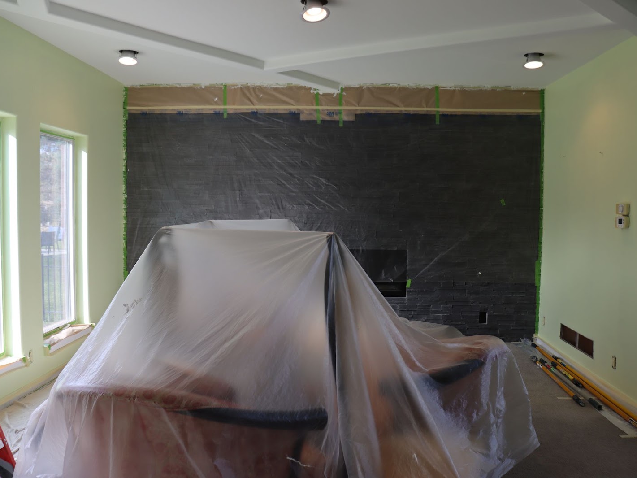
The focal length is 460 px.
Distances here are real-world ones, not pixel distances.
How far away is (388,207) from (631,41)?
220cm

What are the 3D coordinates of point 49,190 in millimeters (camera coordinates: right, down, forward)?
(-2082, -377, 3593)

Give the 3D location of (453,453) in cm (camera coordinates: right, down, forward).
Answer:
(53, 84, 180)

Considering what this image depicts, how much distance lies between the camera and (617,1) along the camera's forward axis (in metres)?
2.35

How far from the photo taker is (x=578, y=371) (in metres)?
3.53

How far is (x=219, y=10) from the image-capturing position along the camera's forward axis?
8.92 ft

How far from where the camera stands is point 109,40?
3233mm

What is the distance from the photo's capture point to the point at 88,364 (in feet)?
5.57

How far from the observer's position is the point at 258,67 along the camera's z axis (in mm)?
3712

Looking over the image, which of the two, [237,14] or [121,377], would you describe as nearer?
[121,377]

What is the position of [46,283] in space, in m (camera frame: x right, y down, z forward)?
(-2.09, 0.34, 3.57)

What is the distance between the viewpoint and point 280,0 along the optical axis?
256 centimetres

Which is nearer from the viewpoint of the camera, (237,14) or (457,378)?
(457,378)

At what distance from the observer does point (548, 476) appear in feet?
7.38

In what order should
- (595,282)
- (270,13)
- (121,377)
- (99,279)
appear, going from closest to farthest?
(121,377)
(270,13)
(595,282)
(99,279)

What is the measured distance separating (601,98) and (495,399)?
257 cm

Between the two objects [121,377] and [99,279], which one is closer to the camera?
[121,377]

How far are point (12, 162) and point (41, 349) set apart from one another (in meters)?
1.33

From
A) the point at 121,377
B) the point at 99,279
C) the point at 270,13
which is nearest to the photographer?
the point at 121,377

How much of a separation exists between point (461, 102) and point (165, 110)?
9.22 feet

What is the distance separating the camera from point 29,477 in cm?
174

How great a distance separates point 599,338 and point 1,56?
14.6 ft

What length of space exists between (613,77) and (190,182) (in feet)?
11.7
